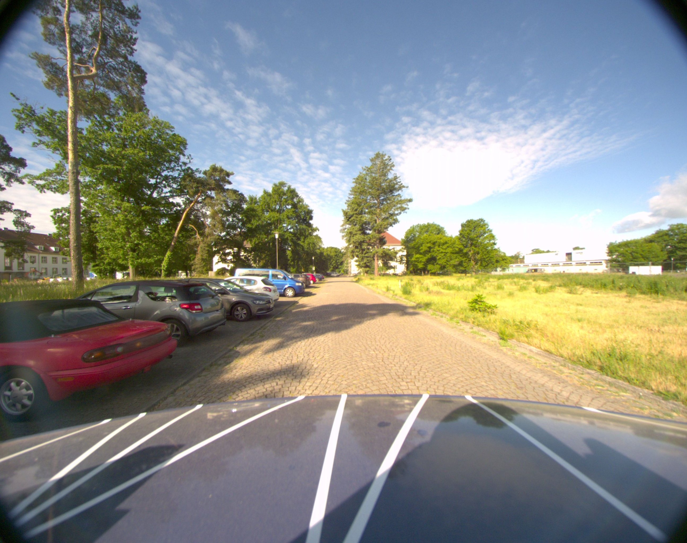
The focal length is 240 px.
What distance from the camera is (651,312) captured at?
8.74 metres

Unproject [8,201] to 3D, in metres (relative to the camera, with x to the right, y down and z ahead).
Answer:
(-46.27, -9.96, 33.21)

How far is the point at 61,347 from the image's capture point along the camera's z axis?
298cm

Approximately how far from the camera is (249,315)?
26.9 ft

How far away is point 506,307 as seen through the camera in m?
10.3

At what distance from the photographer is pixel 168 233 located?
37430 millimetres

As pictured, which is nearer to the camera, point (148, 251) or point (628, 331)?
point (628, 331)

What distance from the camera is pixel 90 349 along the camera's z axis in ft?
9.79

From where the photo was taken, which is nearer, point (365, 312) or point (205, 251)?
point (365, 312)

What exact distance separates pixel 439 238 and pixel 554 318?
56639 mm

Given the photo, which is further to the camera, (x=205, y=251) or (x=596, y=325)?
(x=205, y=251)

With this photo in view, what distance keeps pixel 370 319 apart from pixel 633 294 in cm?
1302

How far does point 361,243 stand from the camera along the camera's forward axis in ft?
190

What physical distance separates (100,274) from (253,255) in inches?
1256

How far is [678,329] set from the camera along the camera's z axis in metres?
6.49

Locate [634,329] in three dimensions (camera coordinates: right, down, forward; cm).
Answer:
(779, 148, 649)

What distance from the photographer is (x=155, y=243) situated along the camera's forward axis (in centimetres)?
3796

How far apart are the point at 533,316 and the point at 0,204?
59.8 meters

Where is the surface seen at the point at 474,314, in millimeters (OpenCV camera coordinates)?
(4050, 1266, 7530)

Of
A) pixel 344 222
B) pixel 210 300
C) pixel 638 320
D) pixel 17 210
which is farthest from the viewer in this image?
pixel 344 222

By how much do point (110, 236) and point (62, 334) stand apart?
42290mm

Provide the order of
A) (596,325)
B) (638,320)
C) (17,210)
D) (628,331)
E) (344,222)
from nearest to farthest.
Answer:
(628,331)
(596,325)
(638,320)
(17,210)
(344,222)

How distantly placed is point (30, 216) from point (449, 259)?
73.7 meters
